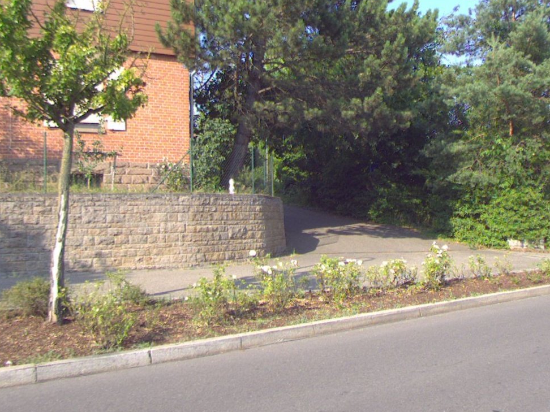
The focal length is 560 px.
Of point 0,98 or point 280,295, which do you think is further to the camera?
point 280,295

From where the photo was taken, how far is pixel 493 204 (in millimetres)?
19162

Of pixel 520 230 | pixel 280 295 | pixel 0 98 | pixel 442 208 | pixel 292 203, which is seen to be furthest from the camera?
pixel 292 203

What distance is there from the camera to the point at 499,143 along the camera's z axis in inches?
707

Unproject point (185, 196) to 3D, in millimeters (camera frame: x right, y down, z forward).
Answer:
(-2069, -215, 13140)

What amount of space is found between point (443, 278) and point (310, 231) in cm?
1077

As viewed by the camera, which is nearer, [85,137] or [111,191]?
[111,191]

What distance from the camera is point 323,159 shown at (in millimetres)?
30774

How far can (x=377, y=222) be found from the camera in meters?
25.1

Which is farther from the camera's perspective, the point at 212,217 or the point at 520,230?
the point at 520,230

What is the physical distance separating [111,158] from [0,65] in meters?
10.1

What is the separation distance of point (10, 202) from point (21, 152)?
10.7 ft

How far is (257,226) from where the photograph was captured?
14.5m

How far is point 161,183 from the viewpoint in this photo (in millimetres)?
15782

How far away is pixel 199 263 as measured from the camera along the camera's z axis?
13.1m

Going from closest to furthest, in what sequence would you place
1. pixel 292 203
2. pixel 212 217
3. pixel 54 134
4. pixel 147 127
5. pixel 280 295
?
pixel 280 295
pixel 212 217
pixel 54 134
pixel 147 127
pixel 292 203

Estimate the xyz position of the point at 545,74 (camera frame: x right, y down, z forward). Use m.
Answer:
(8.28, -3.88, 17.04)

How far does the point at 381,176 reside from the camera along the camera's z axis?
26041mm

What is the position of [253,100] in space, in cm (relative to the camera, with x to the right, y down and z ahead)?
(-72, -344, 1902)

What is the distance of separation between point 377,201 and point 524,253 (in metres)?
9.08

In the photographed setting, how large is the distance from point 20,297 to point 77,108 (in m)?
2.18

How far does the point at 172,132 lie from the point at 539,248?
491 inches

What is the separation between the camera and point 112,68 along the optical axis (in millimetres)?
6220
